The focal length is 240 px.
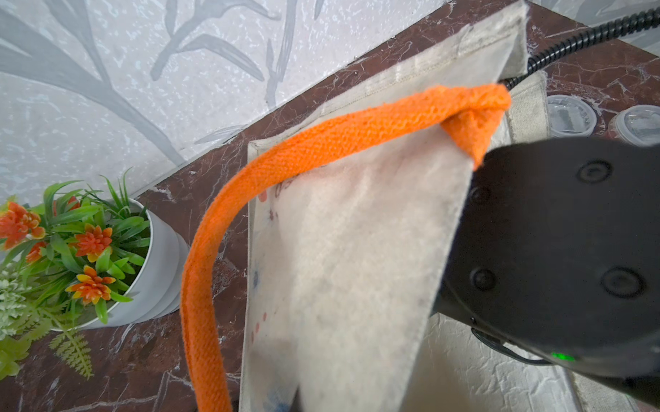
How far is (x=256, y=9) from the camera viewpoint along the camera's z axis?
0.371 meters

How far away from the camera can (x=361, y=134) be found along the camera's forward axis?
6.8 centimetres

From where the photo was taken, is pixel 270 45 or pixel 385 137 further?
pixel 270 45

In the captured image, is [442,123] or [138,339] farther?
[138,339]

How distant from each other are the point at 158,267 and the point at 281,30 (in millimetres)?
388

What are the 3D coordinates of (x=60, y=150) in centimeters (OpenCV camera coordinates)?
(-38.7, -7.4, 34.7)

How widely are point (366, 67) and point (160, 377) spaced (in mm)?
577

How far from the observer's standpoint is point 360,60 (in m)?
0.502

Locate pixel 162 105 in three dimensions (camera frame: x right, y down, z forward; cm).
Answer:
(-26.6, -15.0, 38.5)

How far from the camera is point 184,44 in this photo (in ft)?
1.145

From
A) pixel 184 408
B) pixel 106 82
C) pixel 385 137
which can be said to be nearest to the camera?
pixel 385 137

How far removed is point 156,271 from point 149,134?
0.260 metres

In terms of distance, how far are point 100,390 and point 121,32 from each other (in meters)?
0.422

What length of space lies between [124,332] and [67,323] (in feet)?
0.460

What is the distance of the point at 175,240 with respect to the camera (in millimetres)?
294

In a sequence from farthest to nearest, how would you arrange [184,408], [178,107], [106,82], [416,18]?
[416,18] → [178,107] → [106,82] → [184,408]

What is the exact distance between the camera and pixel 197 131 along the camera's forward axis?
1.459ft

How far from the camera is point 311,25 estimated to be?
435mm

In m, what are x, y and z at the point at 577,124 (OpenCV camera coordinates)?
(0.319, -0.099, 0.311)

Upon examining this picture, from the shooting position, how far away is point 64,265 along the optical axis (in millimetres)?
207

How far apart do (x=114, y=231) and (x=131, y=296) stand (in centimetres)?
6.0

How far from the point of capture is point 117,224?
231 millimetres

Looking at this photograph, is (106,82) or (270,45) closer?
(106,82)
